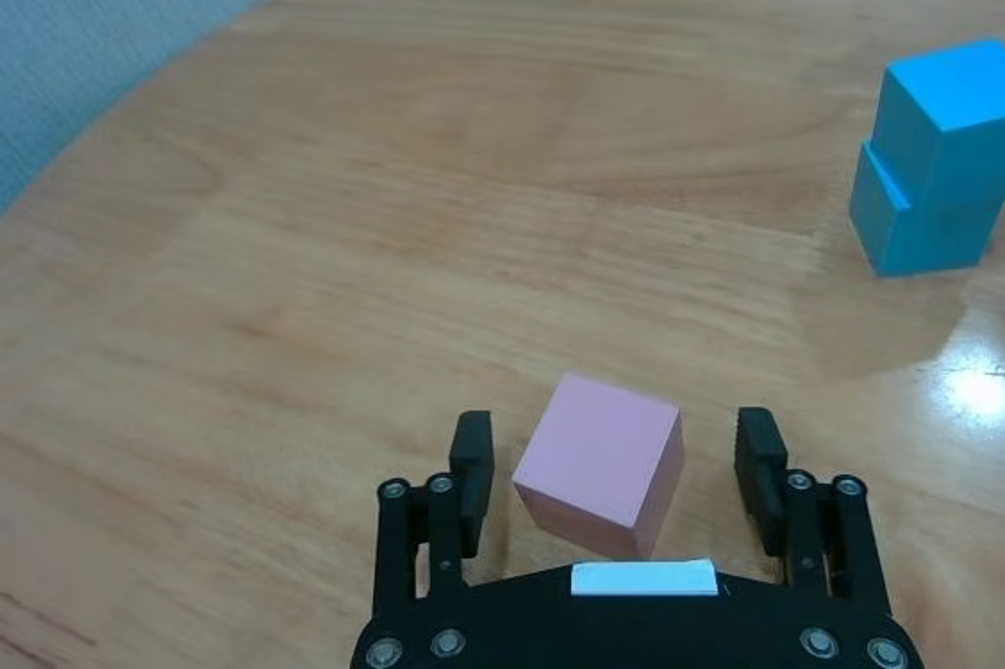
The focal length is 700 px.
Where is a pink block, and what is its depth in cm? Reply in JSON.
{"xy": [600, 464], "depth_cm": 15.6}
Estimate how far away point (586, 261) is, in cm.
23.7
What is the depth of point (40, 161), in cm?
35.6
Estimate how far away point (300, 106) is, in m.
0.332
